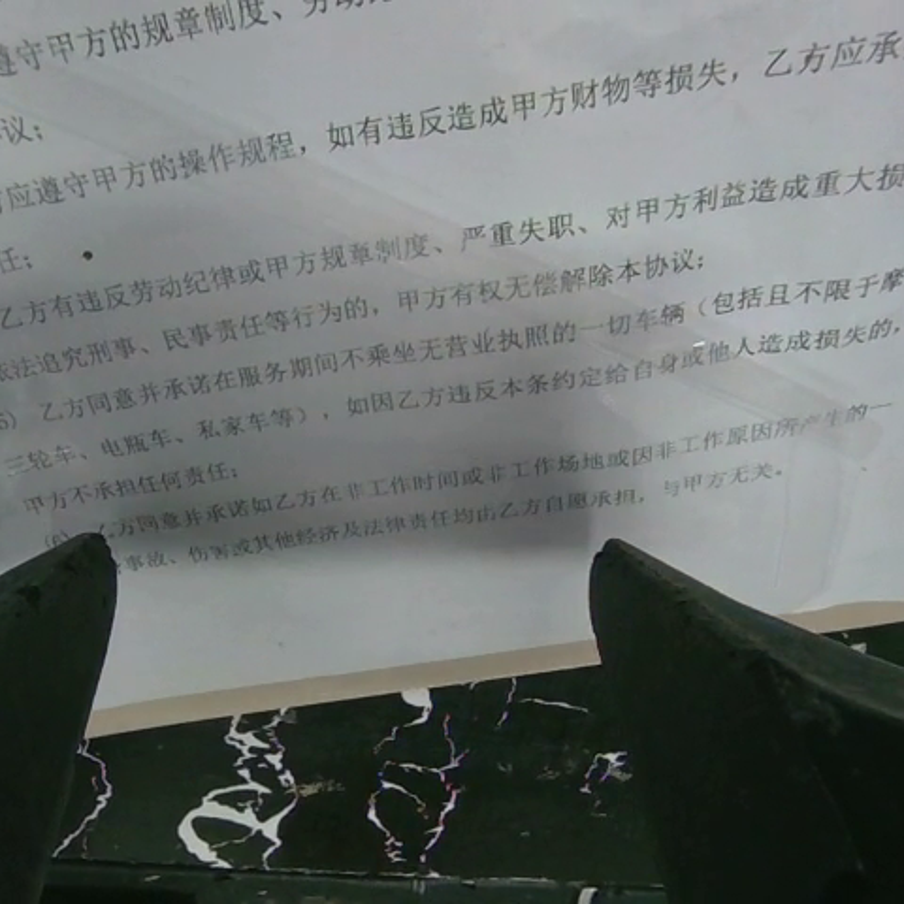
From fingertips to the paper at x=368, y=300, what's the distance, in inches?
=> approximately 1.9 inches
